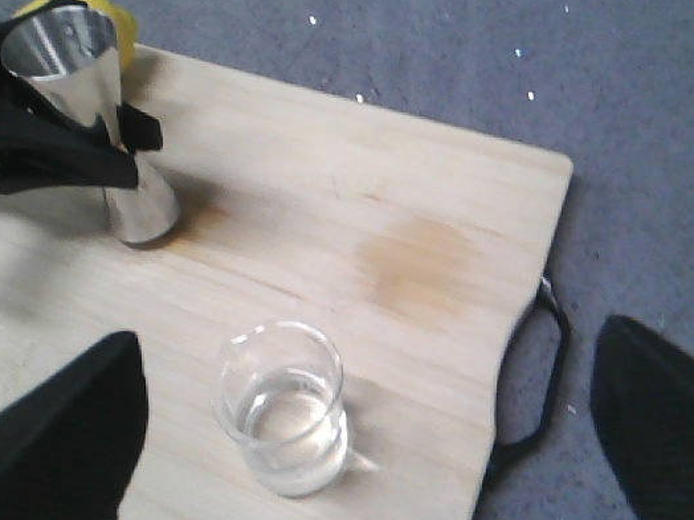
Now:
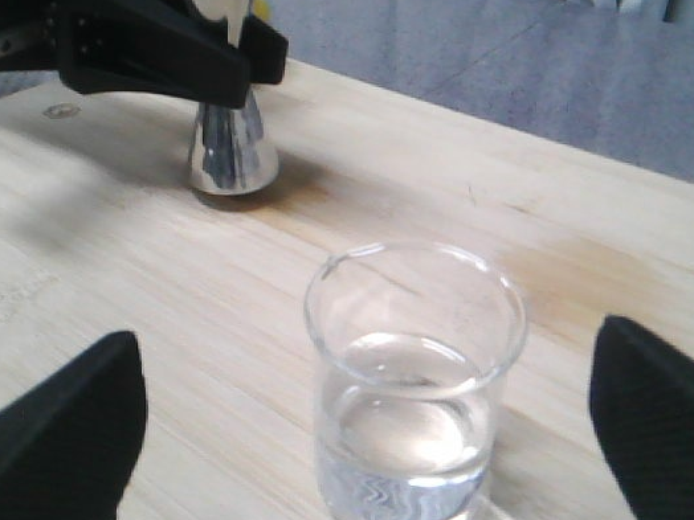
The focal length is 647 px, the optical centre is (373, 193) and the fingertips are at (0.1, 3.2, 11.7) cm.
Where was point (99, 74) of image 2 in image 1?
[15, 181]
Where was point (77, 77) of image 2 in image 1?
out of view
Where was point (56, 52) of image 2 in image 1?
out of view
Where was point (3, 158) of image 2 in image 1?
out of view
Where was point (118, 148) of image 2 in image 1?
[46, 201]
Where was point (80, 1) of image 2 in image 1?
out of view
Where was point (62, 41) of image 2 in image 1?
out of view
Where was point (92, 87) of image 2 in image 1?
[12, 189]
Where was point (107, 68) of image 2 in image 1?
[20, 175]
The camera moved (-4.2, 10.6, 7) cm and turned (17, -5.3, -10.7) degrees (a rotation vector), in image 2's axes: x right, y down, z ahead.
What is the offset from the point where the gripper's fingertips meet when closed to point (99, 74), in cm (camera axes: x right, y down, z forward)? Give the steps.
In image 1: (15, 181)
Lens distortion: small
Corrected for the turn = (15, 181) rotated by (-17, 5.3, 10.7) degrees = (73, 312)
Shift in y = 312 - 74 = 238 px
Pixels from centre = 312 - 193 = 119 px
Depth = (focal length * move down - pixels from centre * move ahead) / shift = (647 * 10.6 - 119 * 7) / 238 = (6858.2 - 833) / 238 = 6025.2 / 238 = 25.3 cm
Right of the camera = (x - centre x) * depth / focal length = (99 - 373) * 25.3 / 647 = -10.7 cm
Down from the camera = (y - centre y) * depth / focal length = (74 - 193) * 25.3 / 647 = -4.7 cm
From the fingertips = (right, down, depth) - fingertips = (-10.7, -4.7, 25.3) - (0.1, 3.2, 11.7) = (-10.8, -7.9, 13.6) cm
Would closing now pinch that exact spot? no
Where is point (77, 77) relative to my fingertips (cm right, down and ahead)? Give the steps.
In image 1: out of view, so can't triangulate
Depth: about 25.0 cm
Right of the camera = (x - centre x) * depth / focal length = (77 - 373) * 25.0 / 647 = -11.4 cm
Down from the camera = (y - centre y) * depth / focal length = (77 - 193) * 25.0 / 647 = -4.5 cm
From the fingertips = (right, down, depth) - fingertips = (-11.4, -4.5, 25.0) - (0.1, 3.2, 11.7) = (-11.5, -7.7, 13.3) cm
Would closing now pinch that exact spot? no
